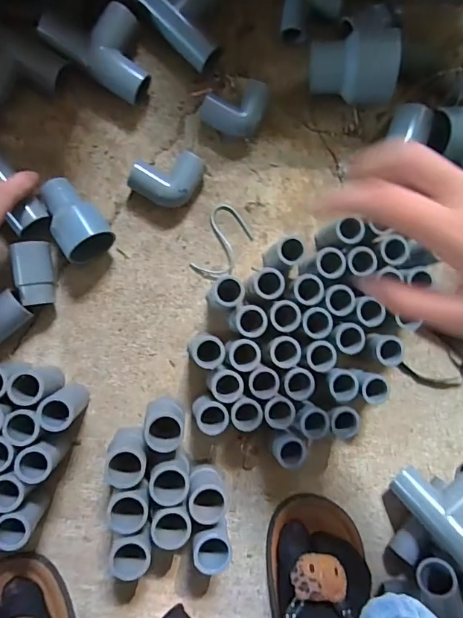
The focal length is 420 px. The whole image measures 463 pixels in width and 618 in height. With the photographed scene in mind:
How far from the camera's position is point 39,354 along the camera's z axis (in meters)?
0.401

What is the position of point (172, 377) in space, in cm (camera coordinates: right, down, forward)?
(-5.8, 6.8, 41.4)

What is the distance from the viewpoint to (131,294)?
0.413 metres

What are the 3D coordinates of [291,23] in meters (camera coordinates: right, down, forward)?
(0.062, -0.295, 0.436)

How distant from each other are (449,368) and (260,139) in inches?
12.45

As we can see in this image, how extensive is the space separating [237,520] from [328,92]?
1.442ft

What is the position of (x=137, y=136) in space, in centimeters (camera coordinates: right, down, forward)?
(-9.5, -17.3, 42.4)

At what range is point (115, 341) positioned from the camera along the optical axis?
410mm

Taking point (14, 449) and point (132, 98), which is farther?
point (132, 98)

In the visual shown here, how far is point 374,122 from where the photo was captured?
1.483ft

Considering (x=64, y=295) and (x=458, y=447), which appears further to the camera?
(x=458, y=447)

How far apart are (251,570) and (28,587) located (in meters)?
0.207

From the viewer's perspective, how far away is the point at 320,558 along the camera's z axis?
37.7 cm

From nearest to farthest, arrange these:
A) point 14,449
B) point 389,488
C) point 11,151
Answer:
point 14,449
point 11,151
point 389,488

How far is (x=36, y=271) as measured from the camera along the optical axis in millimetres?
386

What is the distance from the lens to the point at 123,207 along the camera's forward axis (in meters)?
0.417

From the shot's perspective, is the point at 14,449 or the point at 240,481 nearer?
the point at 14,449

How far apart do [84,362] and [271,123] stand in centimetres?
30.7

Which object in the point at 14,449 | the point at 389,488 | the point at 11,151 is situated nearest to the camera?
the point at 14,449

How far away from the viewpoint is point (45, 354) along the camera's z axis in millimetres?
402

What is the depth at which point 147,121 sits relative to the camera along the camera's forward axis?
42.5 centimetres

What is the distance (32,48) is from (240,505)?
48.5cm

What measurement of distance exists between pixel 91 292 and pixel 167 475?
0.604 ft
